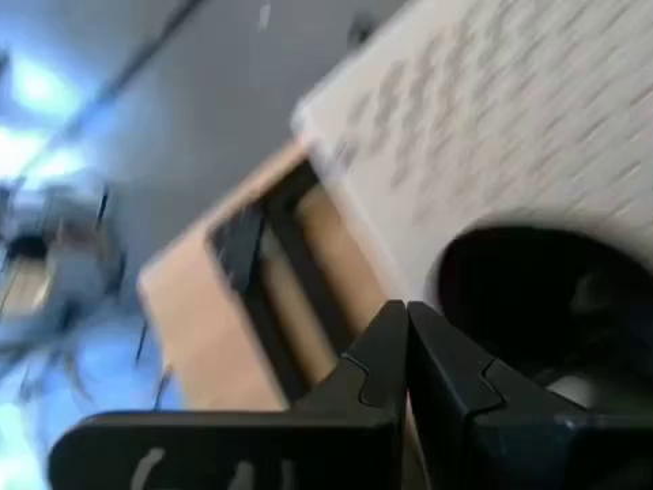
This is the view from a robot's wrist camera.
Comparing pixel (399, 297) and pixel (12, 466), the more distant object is pixel (12, 466).
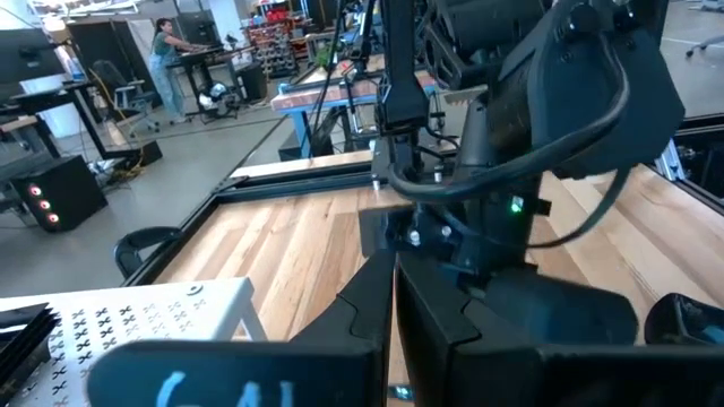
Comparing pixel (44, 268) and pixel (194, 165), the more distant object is pixel (194, 165).
